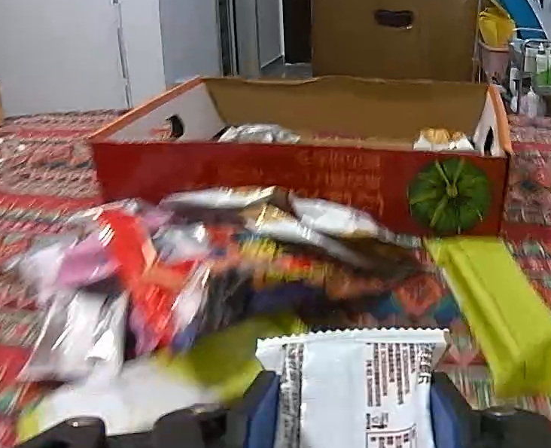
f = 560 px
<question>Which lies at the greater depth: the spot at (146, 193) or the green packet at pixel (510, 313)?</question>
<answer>The spot at (146, 193)</answer>
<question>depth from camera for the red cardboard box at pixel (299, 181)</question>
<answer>15.9 inches</answer>
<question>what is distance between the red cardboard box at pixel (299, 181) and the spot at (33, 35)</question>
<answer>125.3 inches</answer>
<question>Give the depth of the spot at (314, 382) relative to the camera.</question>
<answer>5.2 inches</answer>
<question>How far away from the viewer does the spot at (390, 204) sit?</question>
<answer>15.4 inches</answer>
